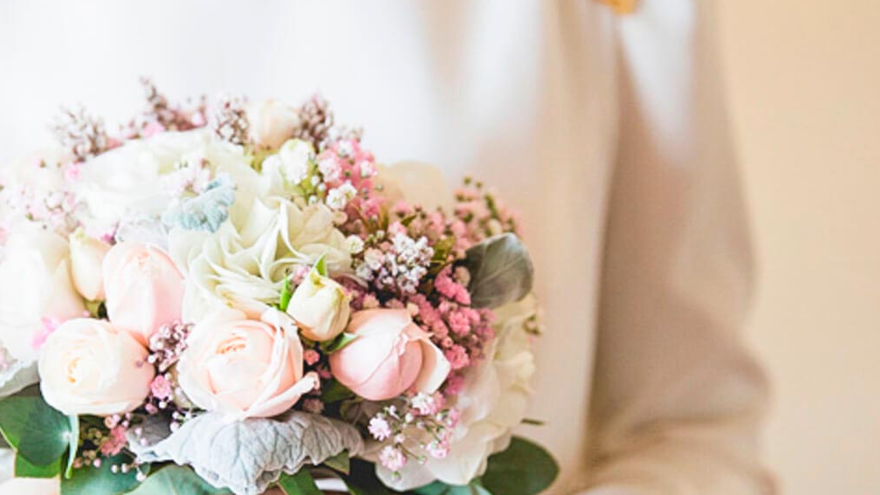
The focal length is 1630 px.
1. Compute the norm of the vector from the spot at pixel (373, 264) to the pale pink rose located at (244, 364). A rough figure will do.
81 mm
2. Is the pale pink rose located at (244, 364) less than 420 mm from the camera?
no
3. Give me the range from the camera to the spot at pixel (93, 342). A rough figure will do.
651 mm
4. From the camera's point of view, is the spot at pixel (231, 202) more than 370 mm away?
yes
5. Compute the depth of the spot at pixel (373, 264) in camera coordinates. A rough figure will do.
678 mm
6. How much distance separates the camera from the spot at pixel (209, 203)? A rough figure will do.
672 mm
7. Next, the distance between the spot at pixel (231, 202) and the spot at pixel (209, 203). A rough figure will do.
11 mm
